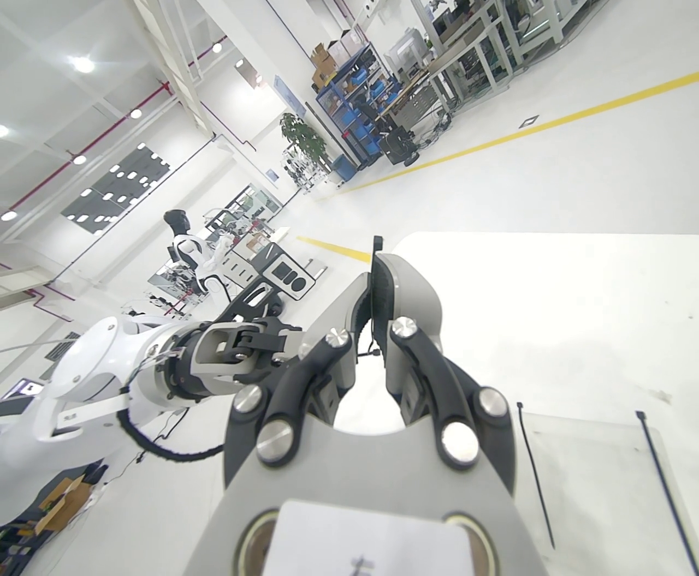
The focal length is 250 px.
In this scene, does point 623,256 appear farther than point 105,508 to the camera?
No

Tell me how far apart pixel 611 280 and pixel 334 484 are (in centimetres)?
36.9

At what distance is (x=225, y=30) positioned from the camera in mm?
4027

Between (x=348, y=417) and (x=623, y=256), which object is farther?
(x=348, y=417)

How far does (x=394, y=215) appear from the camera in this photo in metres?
2.683

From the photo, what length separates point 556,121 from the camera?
6.005 feet

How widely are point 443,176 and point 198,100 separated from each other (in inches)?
240.22

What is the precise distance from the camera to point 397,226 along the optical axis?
96.82 inches

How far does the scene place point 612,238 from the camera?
31.3 centimetres

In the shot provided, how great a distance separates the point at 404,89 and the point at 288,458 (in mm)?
4356

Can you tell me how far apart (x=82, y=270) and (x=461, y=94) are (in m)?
7.629

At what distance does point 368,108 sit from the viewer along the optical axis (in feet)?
13.428

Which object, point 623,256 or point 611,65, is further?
point 611,65

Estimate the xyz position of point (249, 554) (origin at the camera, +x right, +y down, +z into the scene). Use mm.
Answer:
(-22, 52, 44)

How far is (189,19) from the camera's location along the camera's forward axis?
4.480 m

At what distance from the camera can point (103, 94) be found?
4.512 m

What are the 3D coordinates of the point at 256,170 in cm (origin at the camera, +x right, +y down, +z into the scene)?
(-293.1, -254.4, 621.5)
